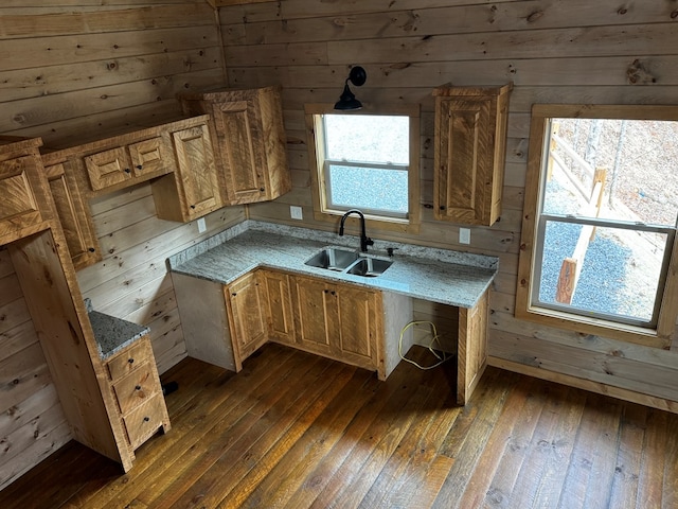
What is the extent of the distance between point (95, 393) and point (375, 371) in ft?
6.03

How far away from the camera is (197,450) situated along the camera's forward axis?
3.22m

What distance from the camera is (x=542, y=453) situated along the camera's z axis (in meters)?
3.03

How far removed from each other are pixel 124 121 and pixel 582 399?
3451mm

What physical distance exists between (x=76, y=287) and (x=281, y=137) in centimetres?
186

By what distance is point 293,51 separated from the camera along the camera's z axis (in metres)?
3.71

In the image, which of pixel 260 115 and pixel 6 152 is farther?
pixel 260 115

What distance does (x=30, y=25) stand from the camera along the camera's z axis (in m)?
2.82

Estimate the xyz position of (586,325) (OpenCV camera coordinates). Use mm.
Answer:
(1554, 443, 3312)

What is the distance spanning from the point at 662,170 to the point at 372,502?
2.36 meters

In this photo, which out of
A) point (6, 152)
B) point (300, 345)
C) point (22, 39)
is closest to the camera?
point (6, 152)

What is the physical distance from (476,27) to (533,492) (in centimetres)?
259

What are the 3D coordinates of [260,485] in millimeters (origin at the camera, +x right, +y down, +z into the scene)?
(-441, 1286, 2943)

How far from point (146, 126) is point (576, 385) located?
325 cm

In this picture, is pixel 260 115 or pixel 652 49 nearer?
pixel 652 49

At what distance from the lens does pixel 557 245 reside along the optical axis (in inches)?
130

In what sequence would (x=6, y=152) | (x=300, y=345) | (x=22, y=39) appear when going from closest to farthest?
(x=6, y=152) → (x=22, y=39) → (x=300, y=345)

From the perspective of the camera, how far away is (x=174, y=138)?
3363 millimetres

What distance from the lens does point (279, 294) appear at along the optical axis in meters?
3.97

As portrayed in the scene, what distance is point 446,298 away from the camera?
3242 mm

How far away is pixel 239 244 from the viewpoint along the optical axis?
4.26 meters

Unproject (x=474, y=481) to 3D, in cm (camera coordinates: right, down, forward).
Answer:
(74, 124, 287)

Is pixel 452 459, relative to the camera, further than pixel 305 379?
No
